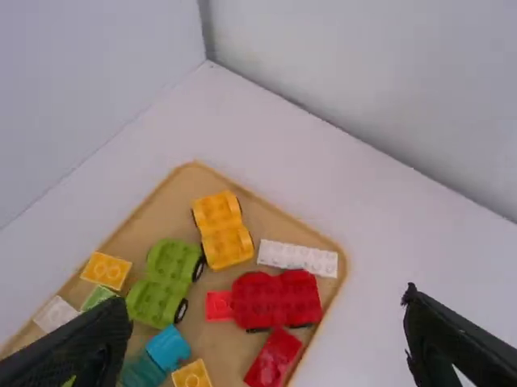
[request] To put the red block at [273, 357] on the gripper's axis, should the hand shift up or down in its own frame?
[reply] down
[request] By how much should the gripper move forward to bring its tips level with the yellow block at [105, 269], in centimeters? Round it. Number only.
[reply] 21
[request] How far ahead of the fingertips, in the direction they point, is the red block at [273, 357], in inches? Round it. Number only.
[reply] 6
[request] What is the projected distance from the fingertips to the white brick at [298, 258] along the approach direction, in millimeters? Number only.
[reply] 239
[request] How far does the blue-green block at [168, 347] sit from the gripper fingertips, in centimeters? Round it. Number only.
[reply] 26
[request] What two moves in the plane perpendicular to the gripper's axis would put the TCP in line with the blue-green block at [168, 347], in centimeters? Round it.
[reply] 10 left, 20 down
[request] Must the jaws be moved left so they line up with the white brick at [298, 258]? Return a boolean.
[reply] False
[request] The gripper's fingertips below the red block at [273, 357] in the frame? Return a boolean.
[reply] False
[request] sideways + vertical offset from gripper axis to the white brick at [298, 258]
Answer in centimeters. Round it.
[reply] 4 right, 16 down
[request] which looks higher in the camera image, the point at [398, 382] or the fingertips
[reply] The fingertips
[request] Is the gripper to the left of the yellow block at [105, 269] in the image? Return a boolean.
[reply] False
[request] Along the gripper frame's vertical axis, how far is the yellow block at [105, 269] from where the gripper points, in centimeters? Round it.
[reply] 16 down
